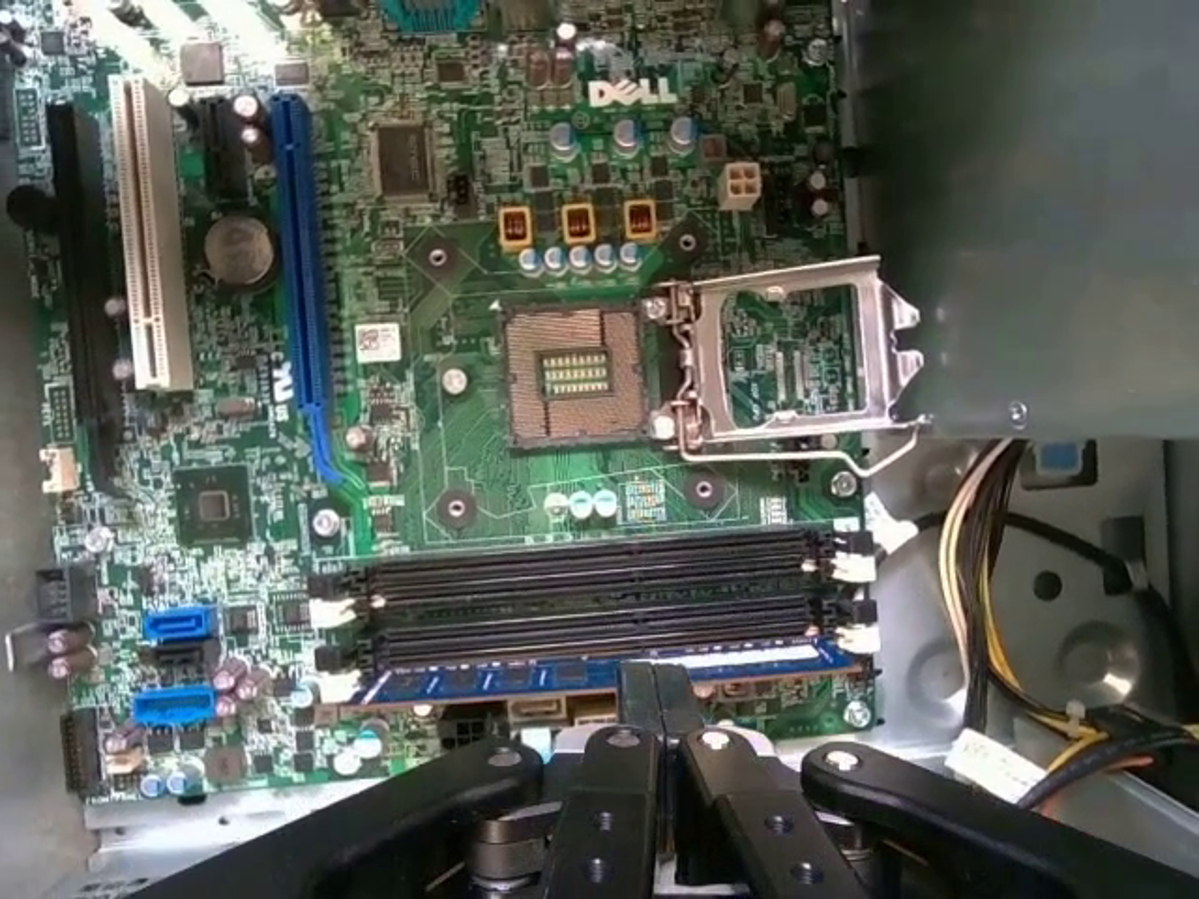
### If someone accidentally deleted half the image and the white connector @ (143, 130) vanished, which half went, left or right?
left

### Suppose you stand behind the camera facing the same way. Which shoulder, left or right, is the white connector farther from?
right

